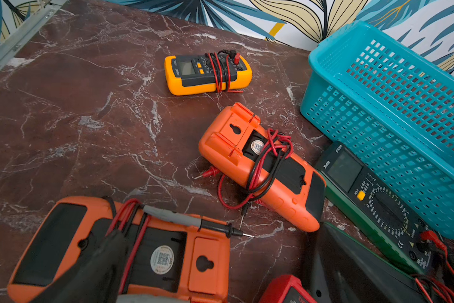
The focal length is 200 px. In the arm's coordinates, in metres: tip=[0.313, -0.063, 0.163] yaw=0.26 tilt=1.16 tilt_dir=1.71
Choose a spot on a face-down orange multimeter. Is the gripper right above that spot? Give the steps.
Face-down orange multimeter: at (207, 262)
Where the gripper would land: (188, 264)
Error right in the image ~ 0.018 m
Error up in the image ~ 0.002 m
Image right, in the arm's axes = (cos(yaw), sin(yaw)) = (cos(0.26), sin(0.26)) = (0.966, 0.257)
Image up, in the arm's axes = (-sin(yaw), cos(yaw)) = (-0.257, 0.966)
Move = error right * image right + error up * image up = 0.018 * (0.966, 0.257) + 0.002 * (-0.257, 0.966) = (0.017, 0.007) m
Target = tip + move = (0.313, -0.063) + (0.017, 0.007) = (0.330, -0.056) m
Length of the move = sqrt(0.017**2 + 0.007**2) = 0.018 m
Lined up (within 0.02 m)? 0.018 < 0.02, so yes
